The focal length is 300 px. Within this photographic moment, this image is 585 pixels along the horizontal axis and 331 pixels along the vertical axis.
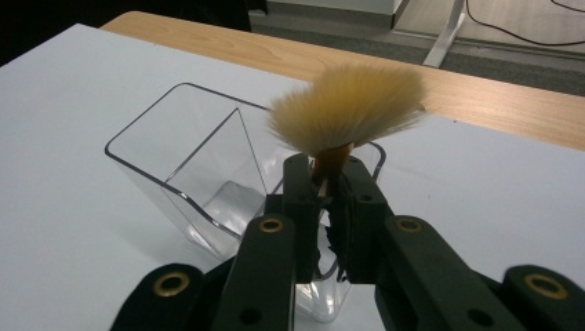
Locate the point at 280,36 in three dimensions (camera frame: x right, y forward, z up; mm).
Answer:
(-62, 1648, 709)

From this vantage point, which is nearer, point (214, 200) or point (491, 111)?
point (214, 200)

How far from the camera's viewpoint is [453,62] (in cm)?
132.3

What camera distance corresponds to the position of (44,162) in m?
0.30

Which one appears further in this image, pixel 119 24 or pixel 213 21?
pixel 213 21

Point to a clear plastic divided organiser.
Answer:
(186, 159)

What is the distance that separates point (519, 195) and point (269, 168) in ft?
0.59

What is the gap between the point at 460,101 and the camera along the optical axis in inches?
12.13

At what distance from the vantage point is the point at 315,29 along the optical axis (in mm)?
1661

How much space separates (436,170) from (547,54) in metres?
1.53

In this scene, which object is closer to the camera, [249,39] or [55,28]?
[249,39]

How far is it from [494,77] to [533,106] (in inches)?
45.37

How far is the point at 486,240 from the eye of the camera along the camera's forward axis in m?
0.20

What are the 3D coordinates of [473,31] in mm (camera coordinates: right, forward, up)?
(885, 1447, 653)

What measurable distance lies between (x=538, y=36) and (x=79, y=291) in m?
1.86

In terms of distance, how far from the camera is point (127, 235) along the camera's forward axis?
9.33 inches

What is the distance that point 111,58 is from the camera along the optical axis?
415 millimetres

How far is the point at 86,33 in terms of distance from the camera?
475mm
